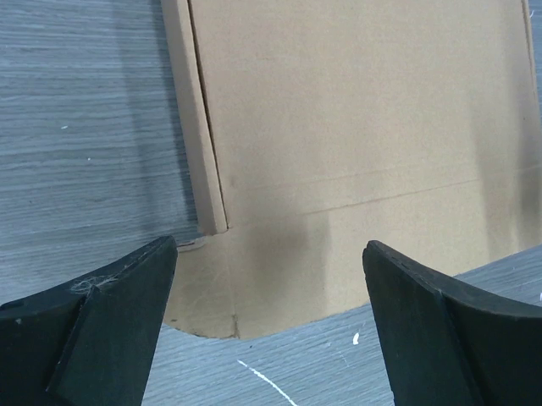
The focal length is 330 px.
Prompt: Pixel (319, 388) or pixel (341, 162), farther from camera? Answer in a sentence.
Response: Pixel (319, 388) sits farther back.

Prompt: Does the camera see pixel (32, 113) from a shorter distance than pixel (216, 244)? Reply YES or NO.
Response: NO

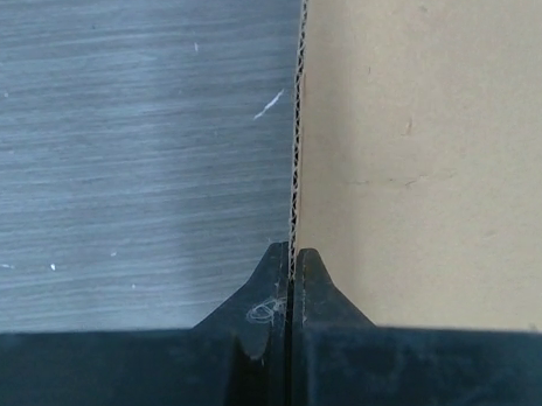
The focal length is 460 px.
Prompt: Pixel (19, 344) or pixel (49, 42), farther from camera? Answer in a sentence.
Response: Pixel (49, 42) sits farther back.

